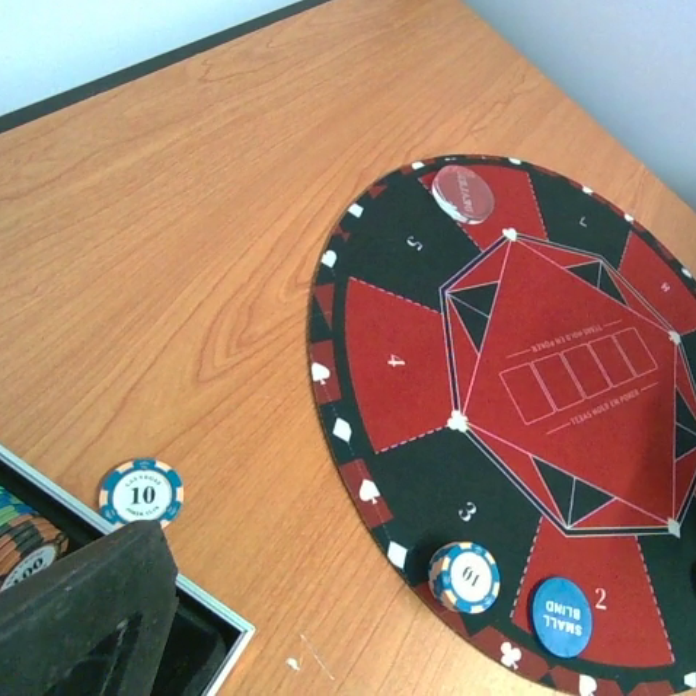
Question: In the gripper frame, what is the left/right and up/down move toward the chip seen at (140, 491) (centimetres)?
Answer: The gripper should go 15.5 cm to the left and 12.2 cm down.

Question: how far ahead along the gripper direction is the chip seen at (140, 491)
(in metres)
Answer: 0.165 m or so.

